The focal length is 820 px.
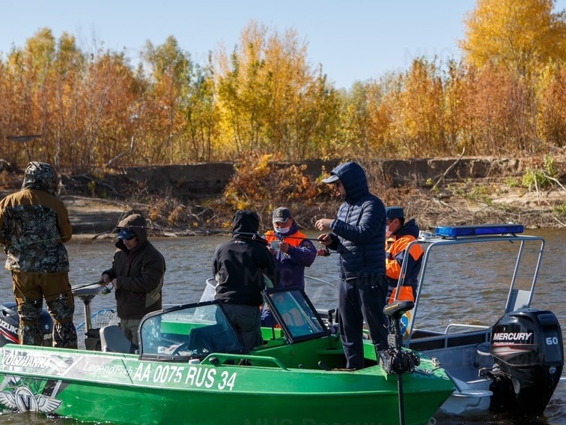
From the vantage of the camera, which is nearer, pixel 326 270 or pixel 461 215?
pixel 326 270

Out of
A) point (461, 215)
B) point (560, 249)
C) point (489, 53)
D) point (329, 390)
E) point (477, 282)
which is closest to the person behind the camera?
point (329, 390)

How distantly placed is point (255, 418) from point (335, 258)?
12825 mm

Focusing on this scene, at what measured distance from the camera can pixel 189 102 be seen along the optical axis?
33684 mm

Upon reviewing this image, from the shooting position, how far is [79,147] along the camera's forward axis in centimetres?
2657

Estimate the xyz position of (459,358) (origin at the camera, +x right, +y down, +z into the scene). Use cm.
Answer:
(166, 138, 759)

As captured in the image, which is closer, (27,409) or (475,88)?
(27,409)

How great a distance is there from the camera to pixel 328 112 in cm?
3257

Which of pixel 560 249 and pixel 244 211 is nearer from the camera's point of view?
pixel 244 211

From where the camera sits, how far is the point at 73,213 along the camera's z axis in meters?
23.5

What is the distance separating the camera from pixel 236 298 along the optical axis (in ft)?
23.1

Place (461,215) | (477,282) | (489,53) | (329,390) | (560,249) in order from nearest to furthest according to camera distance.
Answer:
1. (329,390)
2. (477,282)
3. (560,249)
4. (461,215)
5. (489,53)

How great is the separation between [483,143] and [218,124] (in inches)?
413

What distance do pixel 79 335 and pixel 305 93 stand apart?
908 inches

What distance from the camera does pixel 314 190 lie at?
26612 mm

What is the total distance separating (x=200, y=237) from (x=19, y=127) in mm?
7013

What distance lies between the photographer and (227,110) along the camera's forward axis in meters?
32.5

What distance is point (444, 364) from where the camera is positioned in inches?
297

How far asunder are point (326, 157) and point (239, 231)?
23.1 meters

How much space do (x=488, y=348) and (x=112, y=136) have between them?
869 inches

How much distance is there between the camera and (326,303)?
1195 centimetres

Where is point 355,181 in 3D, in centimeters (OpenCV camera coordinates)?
(60, -26, 674)

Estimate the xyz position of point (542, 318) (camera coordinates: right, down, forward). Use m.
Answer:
(2.21, 0.91, 6.84)
